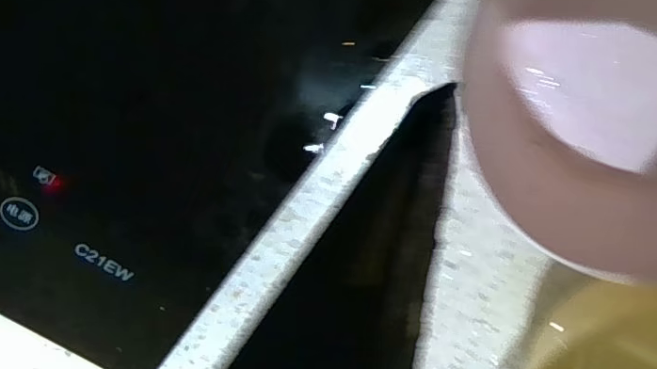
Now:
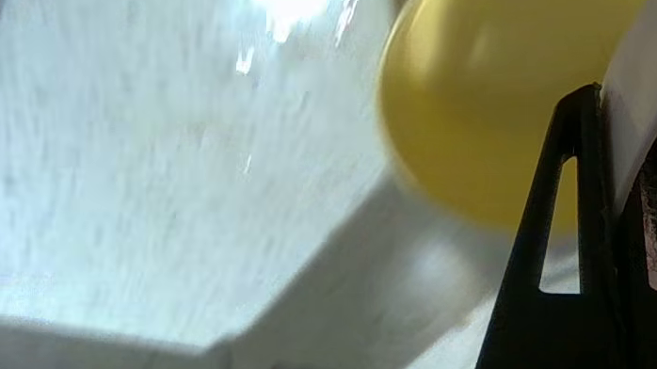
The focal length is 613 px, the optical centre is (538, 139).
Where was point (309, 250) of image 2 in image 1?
out of view
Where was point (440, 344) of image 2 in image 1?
out of view
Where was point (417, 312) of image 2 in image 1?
out of view
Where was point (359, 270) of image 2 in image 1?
out of view
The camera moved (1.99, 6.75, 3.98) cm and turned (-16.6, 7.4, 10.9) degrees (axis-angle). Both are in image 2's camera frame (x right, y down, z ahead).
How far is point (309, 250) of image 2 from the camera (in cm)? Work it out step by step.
In image 1: out of view, so can't triangulate
Estimated depth: about 28.1 cm
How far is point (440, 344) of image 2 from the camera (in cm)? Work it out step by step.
In image 1: out of view, so can't triangulate
Estimated depth: about 34.0 cm
